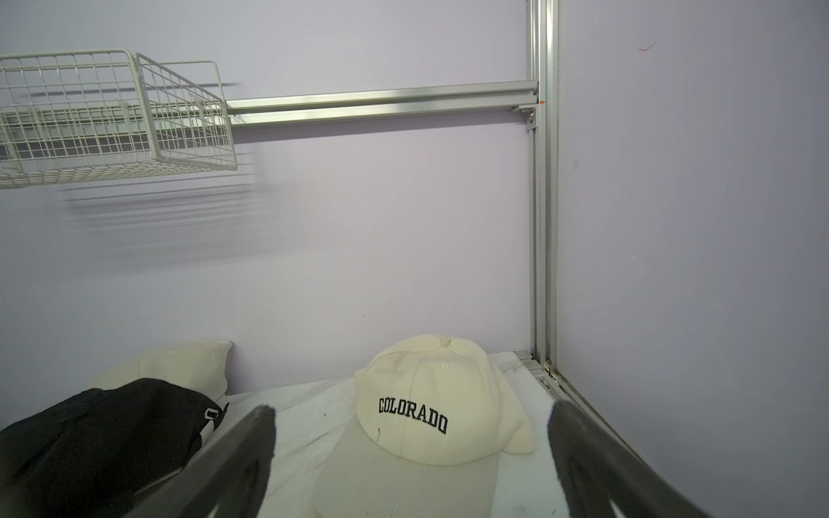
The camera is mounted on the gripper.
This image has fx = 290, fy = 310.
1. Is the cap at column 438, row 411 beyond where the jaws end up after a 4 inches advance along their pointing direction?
Yes
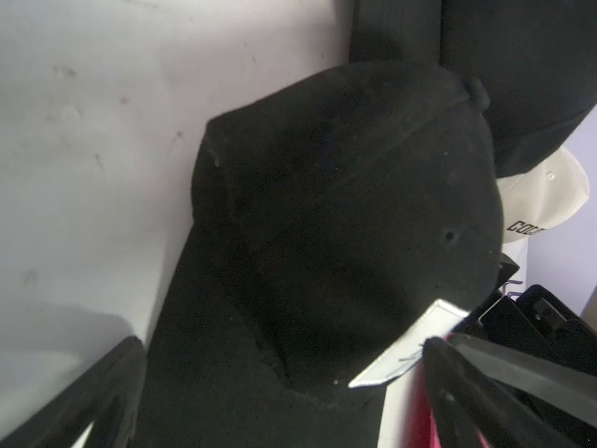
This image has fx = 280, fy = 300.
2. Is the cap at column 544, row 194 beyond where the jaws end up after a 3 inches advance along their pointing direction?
Yes
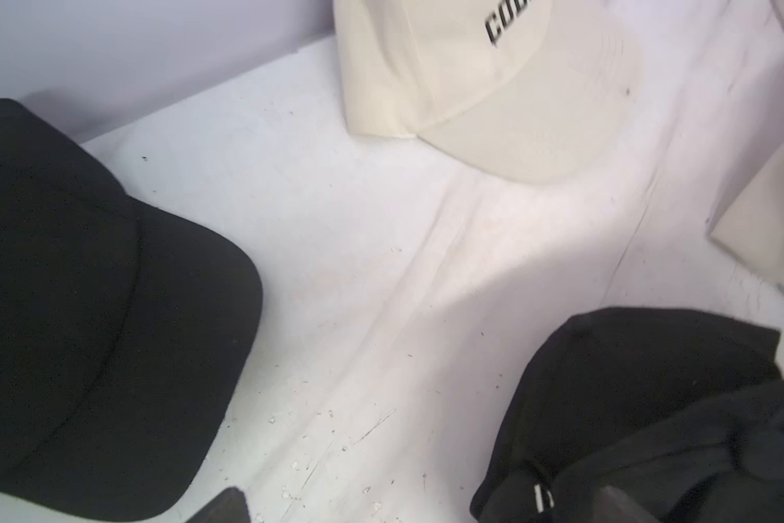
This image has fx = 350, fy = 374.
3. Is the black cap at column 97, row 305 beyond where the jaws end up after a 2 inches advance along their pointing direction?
Yes
